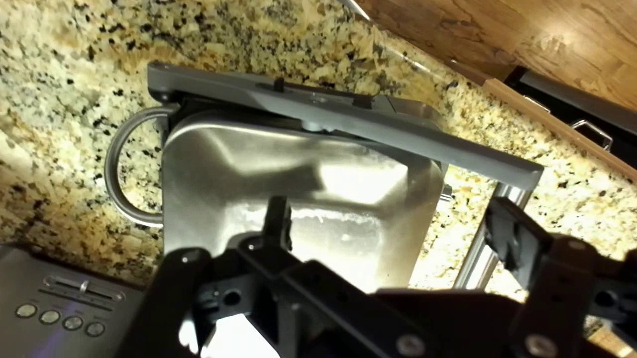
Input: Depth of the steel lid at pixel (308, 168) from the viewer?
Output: 27.0 cm.
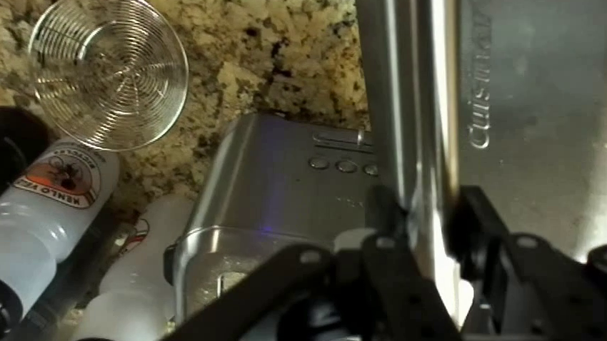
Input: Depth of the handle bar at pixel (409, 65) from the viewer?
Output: 13.4 cm.
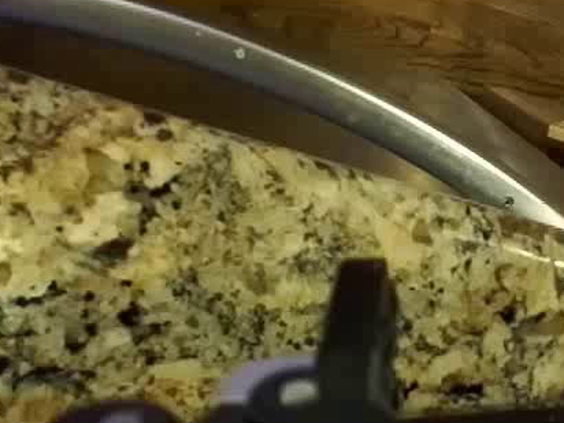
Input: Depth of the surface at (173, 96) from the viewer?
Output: 46.3 cm.
